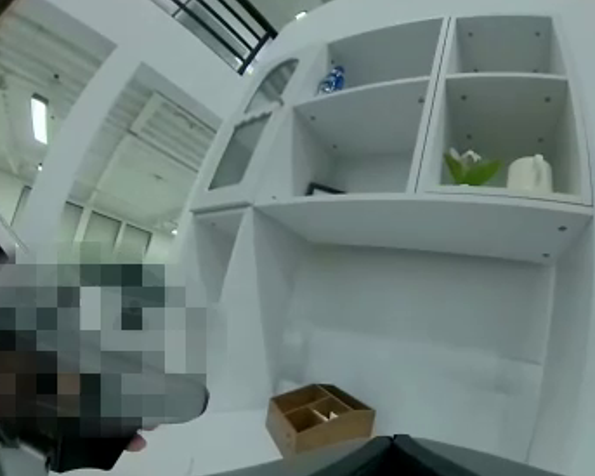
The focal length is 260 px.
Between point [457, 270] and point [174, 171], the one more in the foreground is point [457, 270].
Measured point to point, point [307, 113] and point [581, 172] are 0.685 m apart.
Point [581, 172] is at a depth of 0.253 m.
